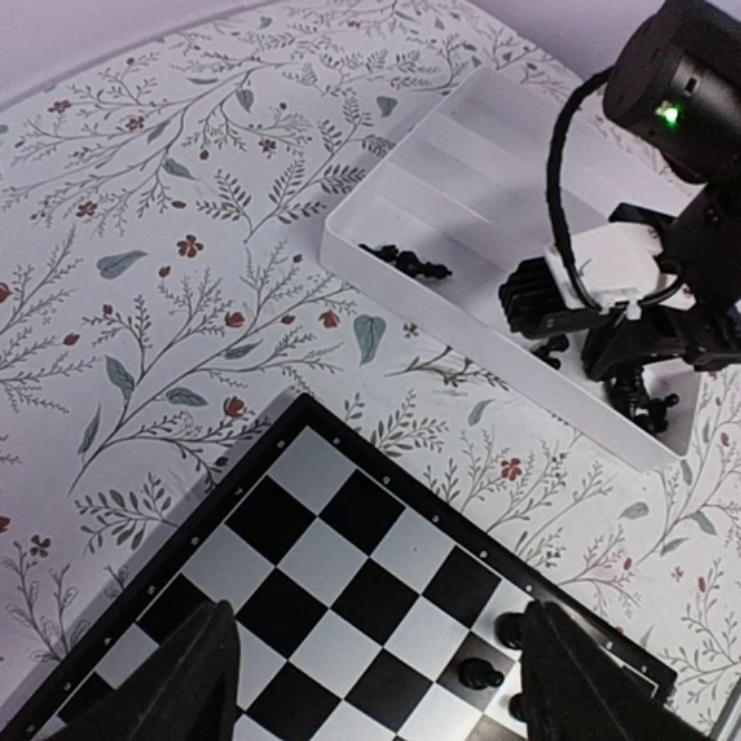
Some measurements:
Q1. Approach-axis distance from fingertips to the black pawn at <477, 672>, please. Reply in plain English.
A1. Approx. 0.074 m.

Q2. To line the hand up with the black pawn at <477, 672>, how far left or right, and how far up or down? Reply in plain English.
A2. 0.047 m right and 0.143 m down in the end effector's frame.

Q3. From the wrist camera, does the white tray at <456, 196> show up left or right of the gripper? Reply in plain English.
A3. Right, no doubt.

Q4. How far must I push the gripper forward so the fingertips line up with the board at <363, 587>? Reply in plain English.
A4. 0.102 m more.

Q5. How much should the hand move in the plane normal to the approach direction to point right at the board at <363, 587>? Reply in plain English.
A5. To line the gripper up with the board at <363, 587> in its own frame, it should move 0.008 m left and 0.108 m down.

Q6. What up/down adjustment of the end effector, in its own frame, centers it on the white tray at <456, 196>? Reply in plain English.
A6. In the gripper's own frame, the vertical correction needed to align with the white tray at <456, 196> is 0.038 m up.

